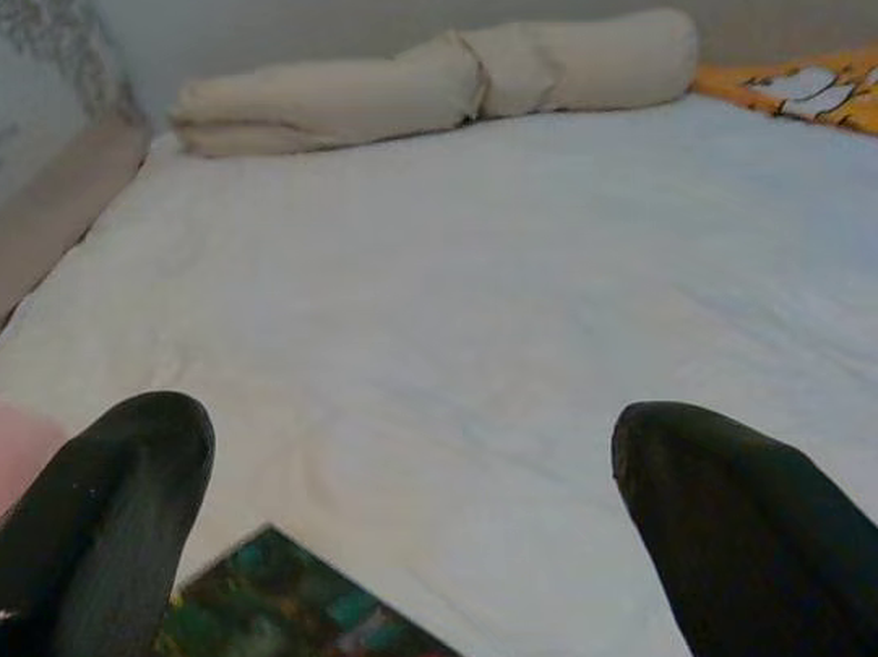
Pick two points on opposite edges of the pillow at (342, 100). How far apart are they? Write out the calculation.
Actual span ≈ 49.0 cm
Edges: (177, 133), (481, 74)
Span in the image = √((481 − 177)² + (133 − 74)²) = 310 px
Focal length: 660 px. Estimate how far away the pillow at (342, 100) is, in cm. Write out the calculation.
Distance from the camera = focal length × actual span ÷ span in the image = 660 × 49.0 ÷ 310 = 104.3 cm
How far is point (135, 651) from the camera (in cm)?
7.5
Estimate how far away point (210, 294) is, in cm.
65.9
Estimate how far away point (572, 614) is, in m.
0.320
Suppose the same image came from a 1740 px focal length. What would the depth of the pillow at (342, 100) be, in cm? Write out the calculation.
Distance from the camera = focal length × actual span ÷ span in the image = 1740 × 49.0 ÷ 310 = 275.0 cm
